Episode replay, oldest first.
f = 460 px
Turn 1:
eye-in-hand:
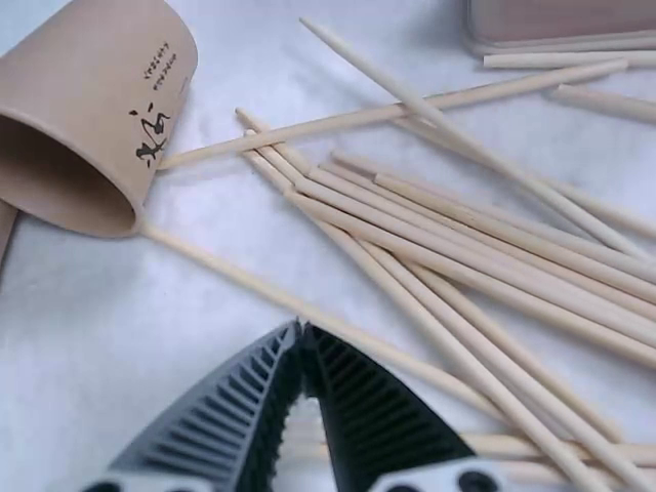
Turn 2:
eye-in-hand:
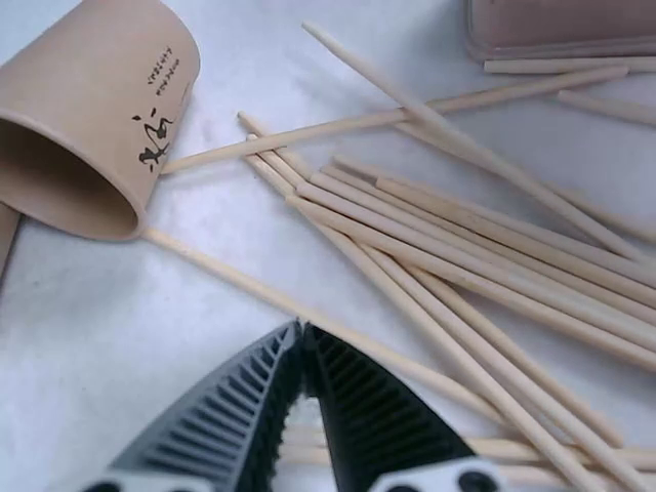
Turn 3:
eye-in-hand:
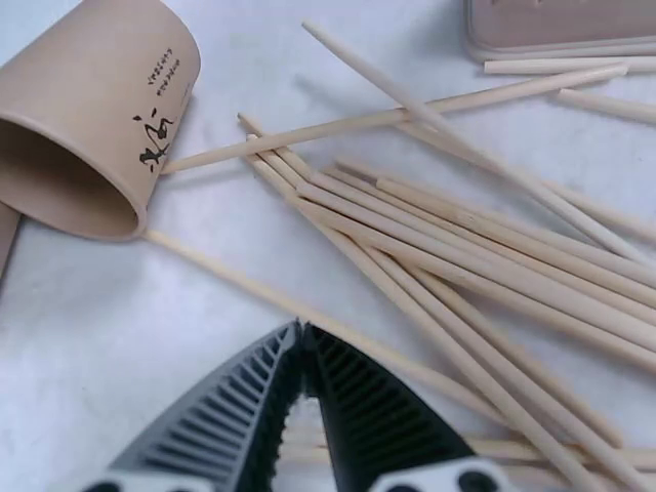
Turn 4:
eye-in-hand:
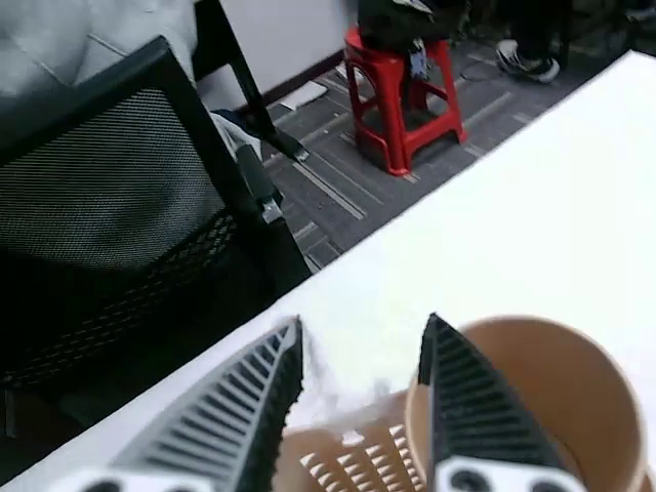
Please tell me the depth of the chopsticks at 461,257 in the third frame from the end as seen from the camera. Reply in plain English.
That's 6 inches.

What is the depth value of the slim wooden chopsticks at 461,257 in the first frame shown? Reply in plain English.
Around 6 inches.

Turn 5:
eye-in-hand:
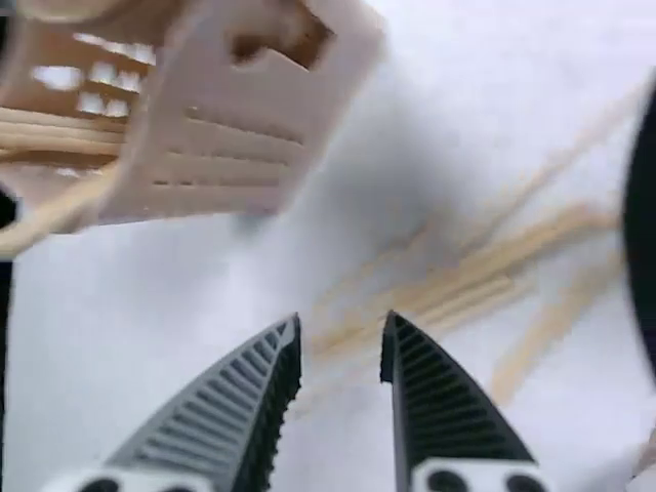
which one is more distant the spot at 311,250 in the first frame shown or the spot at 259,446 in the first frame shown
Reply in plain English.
The spot at 311,250 in the first frame shown lies farther out.

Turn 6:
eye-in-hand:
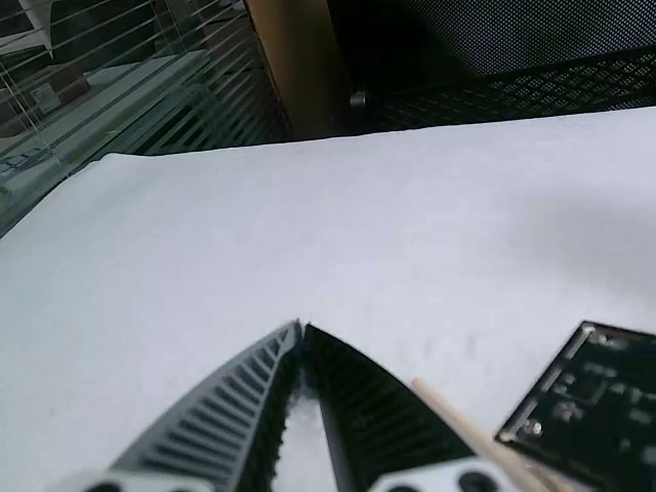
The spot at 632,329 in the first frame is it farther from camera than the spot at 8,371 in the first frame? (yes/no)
no

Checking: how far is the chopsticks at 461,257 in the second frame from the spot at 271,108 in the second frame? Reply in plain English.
Best guess: 4 inches.

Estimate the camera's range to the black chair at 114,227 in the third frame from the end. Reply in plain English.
Around 23 inches.

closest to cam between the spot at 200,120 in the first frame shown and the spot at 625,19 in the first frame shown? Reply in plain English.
The spot at 625,19 in the first frame shown is the nearer one.

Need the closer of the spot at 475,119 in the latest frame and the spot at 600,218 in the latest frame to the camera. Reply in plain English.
The spot at 600,218 in the latest frame is closer.

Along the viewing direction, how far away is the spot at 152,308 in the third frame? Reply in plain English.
About 7 inches.

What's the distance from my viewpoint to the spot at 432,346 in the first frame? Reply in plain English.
The spot at 432,346 in the first frame sits about 6 inches away.

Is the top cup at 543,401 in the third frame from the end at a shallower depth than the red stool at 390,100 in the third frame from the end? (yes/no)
yes

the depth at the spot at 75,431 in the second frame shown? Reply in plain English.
Maybe 7 inches.

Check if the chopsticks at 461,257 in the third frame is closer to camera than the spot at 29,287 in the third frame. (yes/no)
yes

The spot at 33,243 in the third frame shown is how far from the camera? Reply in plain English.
It's about 8 inches away.

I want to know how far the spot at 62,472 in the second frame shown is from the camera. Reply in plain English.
I'd estimate 7 inches.

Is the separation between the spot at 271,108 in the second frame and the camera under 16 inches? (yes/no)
yes

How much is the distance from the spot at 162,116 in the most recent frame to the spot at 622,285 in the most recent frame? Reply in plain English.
Somewhere around 31 inches.

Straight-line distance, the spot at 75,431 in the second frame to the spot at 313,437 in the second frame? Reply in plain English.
4 inches

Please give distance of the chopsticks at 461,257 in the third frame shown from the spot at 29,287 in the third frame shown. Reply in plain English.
I'd say 7 inches.

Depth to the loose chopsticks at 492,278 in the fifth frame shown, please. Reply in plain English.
It's roughly 11 inches from the lens.

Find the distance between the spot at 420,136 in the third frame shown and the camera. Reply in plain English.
Its depth is about 8 inches.

